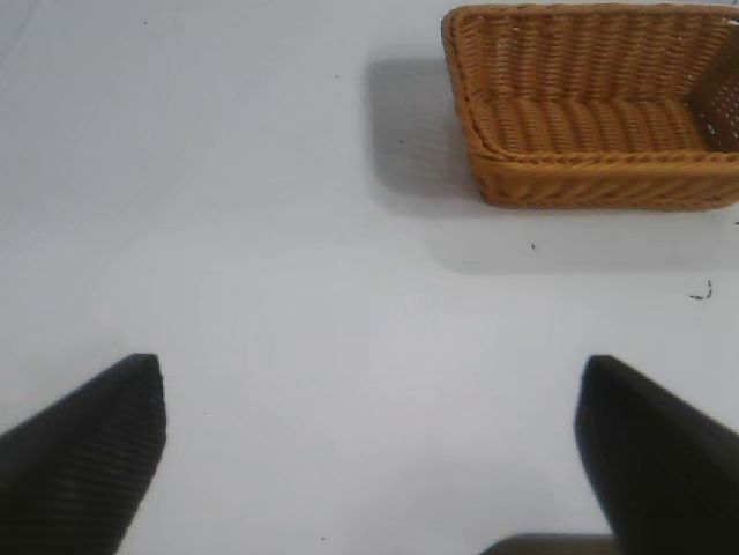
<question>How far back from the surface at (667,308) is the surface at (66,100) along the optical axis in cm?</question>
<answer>It's 7.4 cm deeper.</answer>
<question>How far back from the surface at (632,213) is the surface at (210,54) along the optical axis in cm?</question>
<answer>It's 7.4 cm deeper.</answer>
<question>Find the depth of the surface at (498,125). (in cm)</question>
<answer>Maybe 48.4 cm.</answer>
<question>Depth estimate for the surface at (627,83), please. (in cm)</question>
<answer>50.4 cm or so.</answer>
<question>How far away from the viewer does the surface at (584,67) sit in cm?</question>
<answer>That's 49.2 cm.</answer>
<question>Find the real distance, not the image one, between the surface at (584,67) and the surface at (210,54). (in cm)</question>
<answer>The distance is about 31.5 cm.</answer>
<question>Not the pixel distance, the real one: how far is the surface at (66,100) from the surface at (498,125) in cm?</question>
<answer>I get 34.3 cm.</answer>
